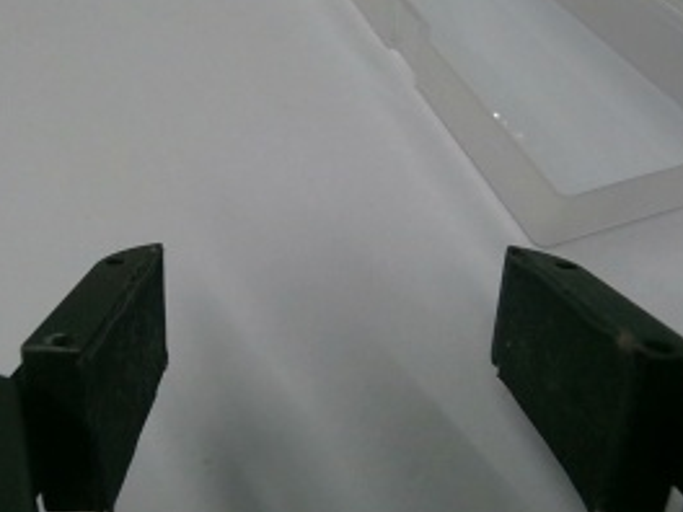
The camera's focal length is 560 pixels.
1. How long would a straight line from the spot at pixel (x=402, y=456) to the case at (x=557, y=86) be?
0.127 m.
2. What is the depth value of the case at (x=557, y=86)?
0.182 m.
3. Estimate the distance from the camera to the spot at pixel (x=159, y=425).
0.116 m.
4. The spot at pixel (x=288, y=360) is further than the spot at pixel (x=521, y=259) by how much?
0.032 m.
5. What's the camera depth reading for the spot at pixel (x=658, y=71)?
0.186 m.
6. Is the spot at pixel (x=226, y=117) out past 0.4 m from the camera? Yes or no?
No.
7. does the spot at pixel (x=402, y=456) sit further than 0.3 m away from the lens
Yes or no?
No.
